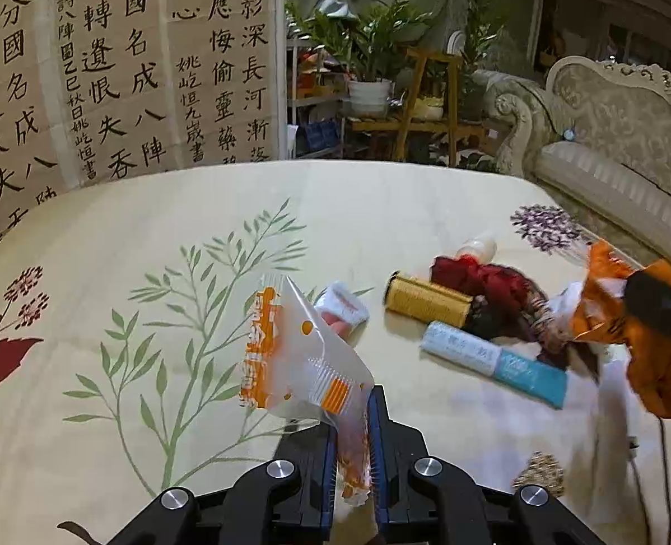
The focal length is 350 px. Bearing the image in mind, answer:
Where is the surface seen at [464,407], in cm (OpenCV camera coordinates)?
(6.6, 6.9, 15.9)

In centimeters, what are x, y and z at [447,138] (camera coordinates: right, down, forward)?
(41.9, -52.7, 120.8)

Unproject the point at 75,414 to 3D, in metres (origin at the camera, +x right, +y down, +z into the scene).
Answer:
(-0.153, 0.075, 0.144)

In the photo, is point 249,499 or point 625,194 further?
point 625,194

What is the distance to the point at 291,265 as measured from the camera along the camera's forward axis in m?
0.250

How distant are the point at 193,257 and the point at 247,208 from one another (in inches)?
3.29

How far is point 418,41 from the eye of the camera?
4.325 feet

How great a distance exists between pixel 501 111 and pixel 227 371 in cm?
164.0

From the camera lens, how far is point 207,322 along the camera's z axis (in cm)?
20.4

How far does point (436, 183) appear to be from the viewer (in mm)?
373

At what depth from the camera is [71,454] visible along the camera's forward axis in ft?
0.409

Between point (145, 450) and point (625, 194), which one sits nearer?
point (145, 450)

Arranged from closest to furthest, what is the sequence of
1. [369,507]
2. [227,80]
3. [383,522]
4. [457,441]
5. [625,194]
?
[383,522]
[369,507]
[457,441]
[227,80]
[625,194]

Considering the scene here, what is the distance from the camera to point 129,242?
0.919 ft

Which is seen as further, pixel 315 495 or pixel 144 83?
pixel 144 83

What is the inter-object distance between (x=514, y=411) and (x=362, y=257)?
0.503ft

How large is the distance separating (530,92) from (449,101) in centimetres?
51.6

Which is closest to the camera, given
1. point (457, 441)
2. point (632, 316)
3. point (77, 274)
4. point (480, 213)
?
point (632, 316)

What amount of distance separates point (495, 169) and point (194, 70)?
1.231 metres

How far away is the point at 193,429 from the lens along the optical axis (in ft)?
0.483

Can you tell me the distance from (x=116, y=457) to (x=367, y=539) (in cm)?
12.8

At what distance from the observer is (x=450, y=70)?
0.997 m

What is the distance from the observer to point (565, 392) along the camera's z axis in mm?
160
